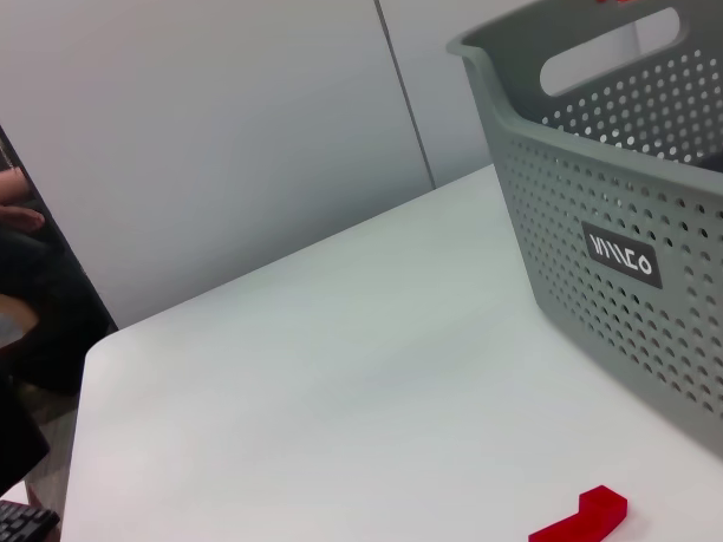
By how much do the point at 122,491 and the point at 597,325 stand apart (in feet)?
1.075

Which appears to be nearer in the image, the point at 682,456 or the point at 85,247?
the point at 682,456

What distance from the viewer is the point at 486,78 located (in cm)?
39.0

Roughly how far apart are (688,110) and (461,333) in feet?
0.743

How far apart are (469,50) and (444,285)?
22.5cm

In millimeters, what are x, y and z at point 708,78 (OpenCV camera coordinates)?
(244, -136, 508)

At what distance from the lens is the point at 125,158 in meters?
0.745

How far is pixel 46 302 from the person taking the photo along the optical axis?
7.018 ft

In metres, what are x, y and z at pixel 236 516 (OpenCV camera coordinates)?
(-0.073, 0.145, 0.424)

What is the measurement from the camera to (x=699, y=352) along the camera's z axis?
31.2cm

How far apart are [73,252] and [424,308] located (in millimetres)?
420

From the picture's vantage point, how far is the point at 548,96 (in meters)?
0.485

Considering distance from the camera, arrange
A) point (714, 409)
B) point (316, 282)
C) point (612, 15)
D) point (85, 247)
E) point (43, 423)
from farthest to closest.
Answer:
1. point (43, 423)
2. point (85, 247)
3. point (316, 282)
4. point (612, 15)
5. point (714, 409)

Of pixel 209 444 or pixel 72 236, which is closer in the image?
pixel 209 444

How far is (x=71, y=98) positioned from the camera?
2.340 feet

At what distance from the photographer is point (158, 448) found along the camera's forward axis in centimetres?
51.7

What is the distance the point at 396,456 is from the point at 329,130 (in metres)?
0.444

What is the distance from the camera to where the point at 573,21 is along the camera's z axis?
0.474 metres

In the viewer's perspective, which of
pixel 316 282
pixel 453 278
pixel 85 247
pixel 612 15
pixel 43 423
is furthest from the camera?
pixel 43 423

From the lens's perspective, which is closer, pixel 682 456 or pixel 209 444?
pixel 682 456

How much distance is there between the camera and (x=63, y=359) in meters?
2.205

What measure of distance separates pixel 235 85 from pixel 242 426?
384 millimetres

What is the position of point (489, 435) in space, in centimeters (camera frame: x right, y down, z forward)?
(7.3, 9.4, 40.9)
